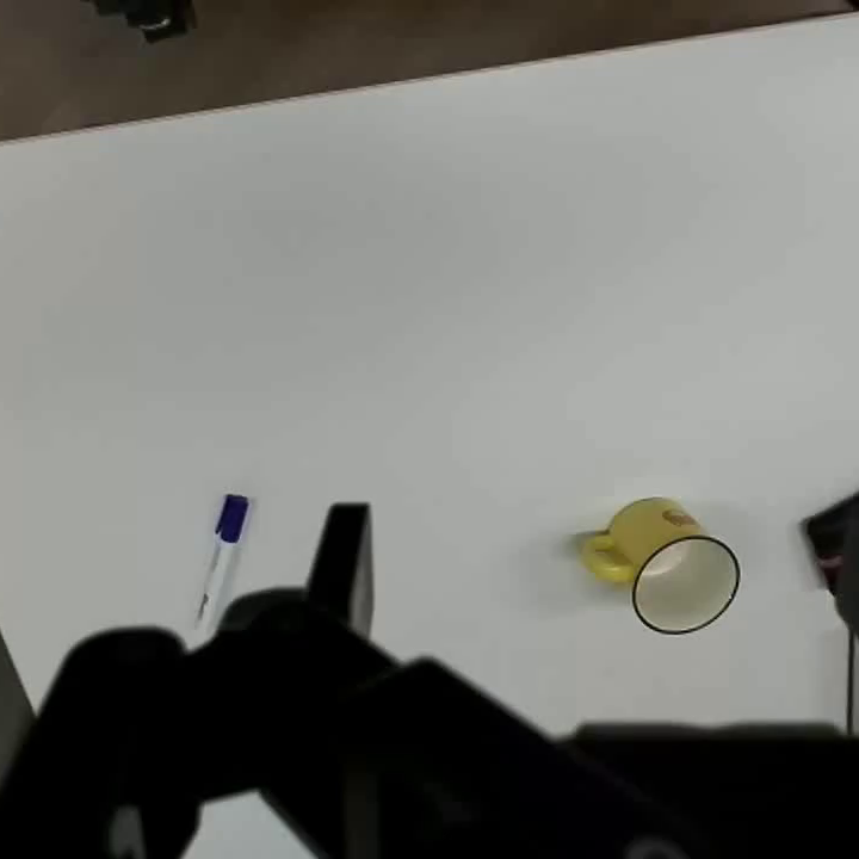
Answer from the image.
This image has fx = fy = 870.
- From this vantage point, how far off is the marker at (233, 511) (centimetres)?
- The camera is 71.8 centimetres from the marker at (233, 511).
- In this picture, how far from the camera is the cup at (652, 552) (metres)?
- Roughly 0.728 metres.
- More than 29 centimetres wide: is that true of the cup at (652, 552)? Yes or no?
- No
